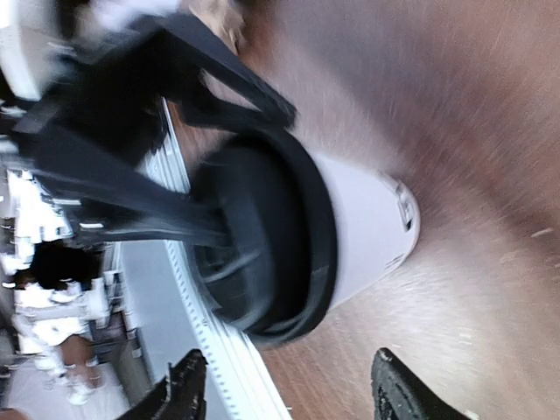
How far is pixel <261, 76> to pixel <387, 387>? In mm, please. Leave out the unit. 281
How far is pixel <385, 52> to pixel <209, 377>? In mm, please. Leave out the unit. 436
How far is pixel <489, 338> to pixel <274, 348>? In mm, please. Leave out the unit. 197
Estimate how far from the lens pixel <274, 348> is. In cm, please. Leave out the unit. 26.9
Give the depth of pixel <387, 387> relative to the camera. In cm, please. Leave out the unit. 7.6
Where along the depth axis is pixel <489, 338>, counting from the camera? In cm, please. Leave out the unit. 13.4
